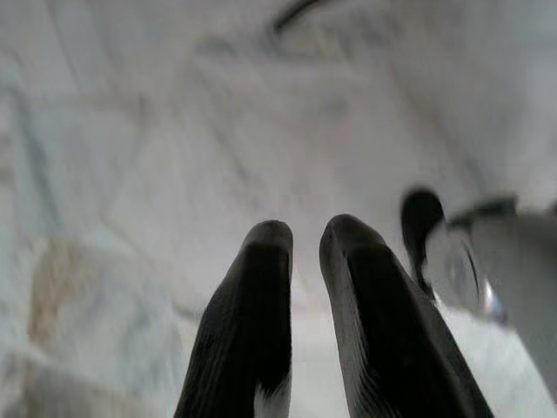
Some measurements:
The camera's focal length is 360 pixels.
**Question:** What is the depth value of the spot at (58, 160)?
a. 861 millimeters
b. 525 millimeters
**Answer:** a

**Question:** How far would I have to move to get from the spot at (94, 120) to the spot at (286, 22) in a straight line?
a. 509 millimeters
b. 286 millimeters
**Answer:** a

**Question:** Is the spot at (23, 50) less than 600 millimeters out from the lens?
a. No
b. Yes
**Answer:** a

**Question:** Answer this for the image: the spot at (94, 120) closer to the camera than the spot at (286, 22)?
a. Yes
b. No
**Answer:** b

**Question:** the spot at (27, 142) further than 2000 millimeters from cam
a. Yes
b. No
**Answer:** b

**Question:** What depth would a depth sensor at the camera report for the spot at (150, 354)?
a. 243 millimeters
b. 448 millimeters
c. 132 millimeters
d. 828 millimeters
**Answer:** d

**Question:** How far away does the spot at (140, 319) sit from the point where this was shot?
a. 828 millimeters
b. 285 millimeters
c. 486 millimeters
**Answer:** a

